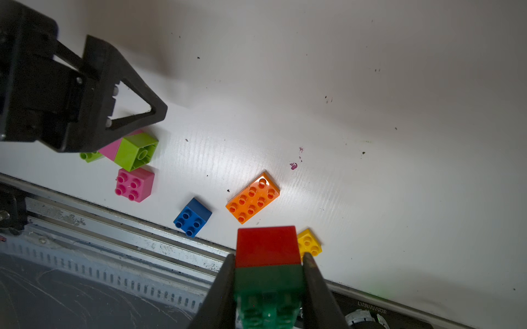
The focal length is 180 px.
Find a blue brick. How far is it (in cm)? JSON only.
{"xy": [191, 220], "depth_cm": 23.0}
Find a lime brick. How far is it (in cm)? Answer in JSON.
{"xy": [138, 145], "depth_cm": 19.8}
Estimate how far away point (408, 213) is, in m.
0.23
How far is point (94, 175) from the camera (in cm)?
24.1
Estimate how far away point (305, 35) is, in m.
0.19
